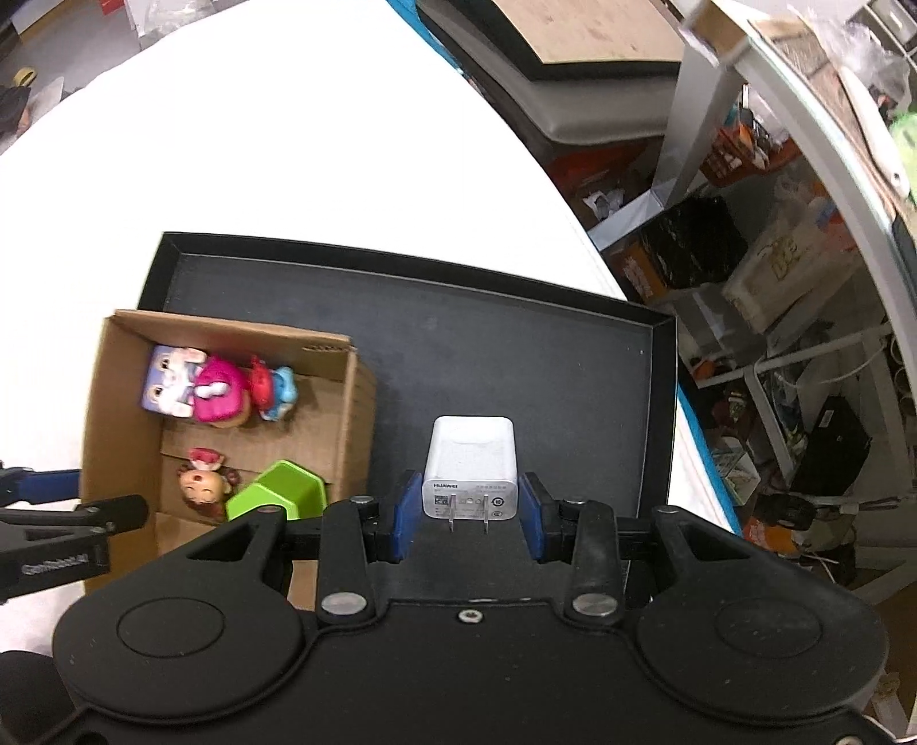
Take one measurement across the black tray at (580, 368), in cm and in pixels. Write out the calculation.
True size ≈ 15.9 cm
Opposite edges: (392, 484), (420, 258)
Apparent size = sqrt((420 - 392)^2 + (484 - 258)^2) = 228 px
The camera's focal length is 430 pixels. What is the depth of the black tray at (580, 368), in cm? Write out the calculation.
Depth = focal length * true size / apparent size = 430 * 15.9 / 228 = 30.0 cm
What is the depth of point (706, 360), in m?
0.88
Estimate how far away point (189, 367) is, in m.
0.22
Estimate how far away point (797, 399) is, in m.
0.59
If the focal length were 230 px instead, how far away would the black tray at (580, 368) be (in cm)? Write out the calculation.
Depth = focal length * true size / apparent size = 230 * 15.9 / 228 = 16.0 cm
